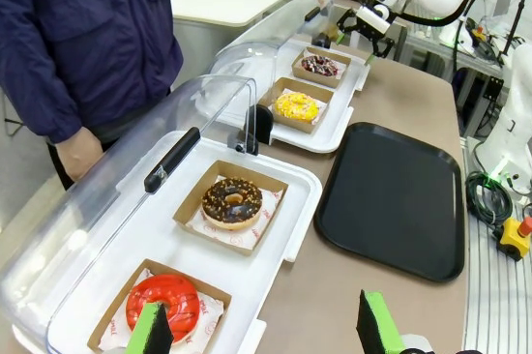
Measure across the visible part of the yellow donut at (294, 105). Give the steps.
True size ≈ 9.0 cm
Edges: (276, 101), (319, 110)
Apparent size = sqrt((319 - 276)^2 + (110 - 101)^2) = 44 px
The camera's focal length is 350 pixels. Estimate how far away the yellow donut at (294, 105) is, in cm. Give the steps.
Distance from the camera = focal length * true size / apparent size = 350 * 9.0 / 44 = 71.6 cm
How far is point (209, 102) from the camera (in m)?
0.435
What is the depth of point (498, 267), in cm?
66.4
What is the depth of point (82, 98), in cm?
57.3
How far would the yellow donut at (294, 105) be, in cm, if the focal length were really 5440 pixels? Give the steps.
Distance from the camera = focal length * true size / apparent size = 5440 * 9.0 / 44 = 1112.7 cm
